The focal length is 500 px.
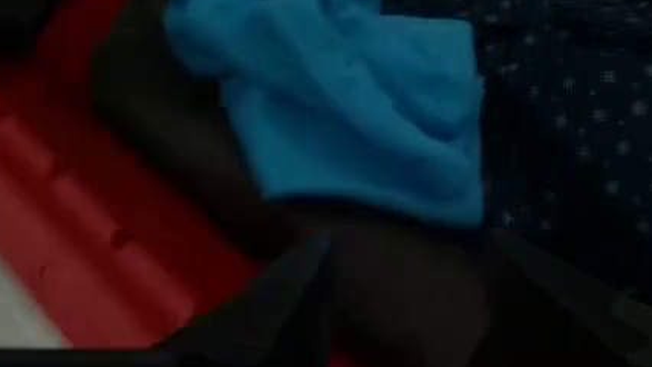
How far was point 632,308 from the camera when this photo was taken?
68 millimetres

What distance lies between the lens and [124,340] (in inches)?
5.53

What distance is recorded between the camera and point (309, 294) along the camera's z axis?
8.2cm

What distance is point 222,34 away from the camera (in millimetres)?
192

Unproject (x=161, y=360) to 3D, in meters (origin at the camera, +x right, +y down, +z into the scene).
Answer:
(-0.012, 0.013, 0.038)

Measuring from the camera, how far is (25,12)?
207mm

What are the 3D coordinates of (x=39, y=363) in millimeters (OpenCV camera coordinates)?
(-20, 13, 36)

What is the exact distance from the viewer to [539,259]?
87 millimetres

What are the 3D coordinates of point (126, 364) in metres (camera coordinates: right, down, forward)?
(-0.014, 0.013, 0.036)

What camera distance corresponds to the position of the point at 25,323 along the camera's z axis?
16.00 inches

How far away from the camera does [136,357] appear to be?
0.037 metres

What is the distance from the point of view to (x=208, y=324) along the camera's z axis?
0.215 feet
